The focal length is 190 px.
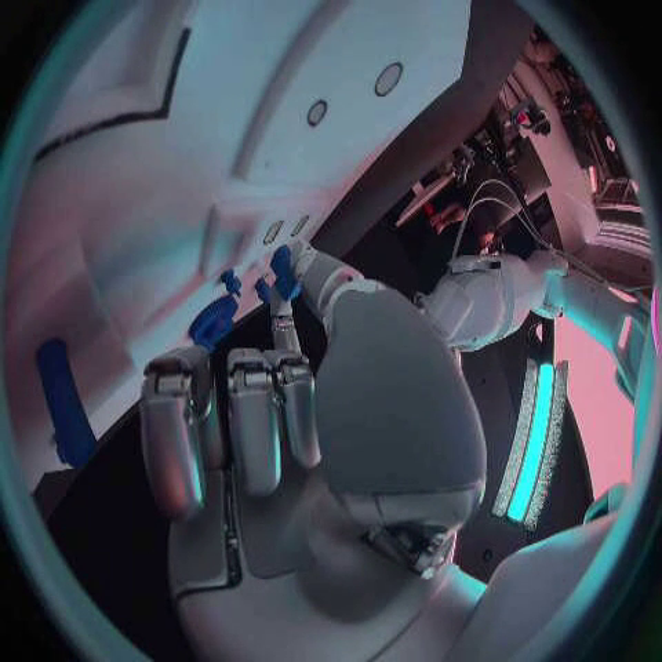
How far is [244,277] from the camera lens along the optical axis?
0.183 m

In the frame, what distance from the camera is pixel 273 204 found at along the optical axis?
4.32 inches

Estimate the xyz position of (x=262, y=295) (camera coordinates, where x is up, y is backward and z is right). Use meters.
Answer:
(0.035, -0.225, -0.079)

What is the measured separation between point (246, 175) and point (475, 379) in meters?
2.374

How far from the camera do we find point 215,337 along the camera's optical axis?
184 millimetres

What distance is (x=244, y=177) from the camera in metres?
0.075

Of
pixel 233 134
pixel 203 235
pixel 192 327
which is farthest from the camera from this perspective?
pixel 192 327

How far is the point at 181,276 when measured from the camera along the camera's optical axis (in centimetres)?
9.6

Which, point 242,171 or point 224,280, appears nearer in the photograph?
point 242,171

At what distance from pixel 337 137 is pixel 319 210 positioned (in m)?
0.082

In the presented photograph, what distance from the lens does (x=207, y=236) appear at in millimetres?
90

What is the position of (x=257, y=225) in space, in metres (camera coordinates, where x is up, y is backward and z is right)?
(0.057, -0.114, -0.046)

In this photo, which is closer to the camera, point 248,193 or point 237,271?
point 248,193

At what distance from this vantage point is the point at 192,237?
0.082 meters

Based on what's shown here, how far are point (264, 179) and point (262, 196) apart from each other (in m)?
0.012

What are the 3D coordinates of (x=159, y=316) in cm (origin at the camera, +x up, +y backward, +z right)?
(0.8, -10.0, -11.8)

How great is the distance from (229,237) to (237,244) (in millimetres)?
13

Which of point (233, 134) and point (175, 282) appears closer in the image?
point (233, 134)

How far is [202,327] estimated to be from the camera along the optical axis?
0.159 m

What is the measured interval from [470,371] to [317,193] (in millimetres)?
2359

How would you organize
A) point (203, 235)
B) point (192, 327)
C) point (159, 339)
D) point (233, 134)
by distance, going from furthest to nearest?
point (192, 327) → point (159, 339) → point (203, 235) → point (233, 134)

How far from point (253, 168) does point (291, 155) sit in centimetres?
2.4

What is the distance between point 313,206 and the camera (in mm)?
155
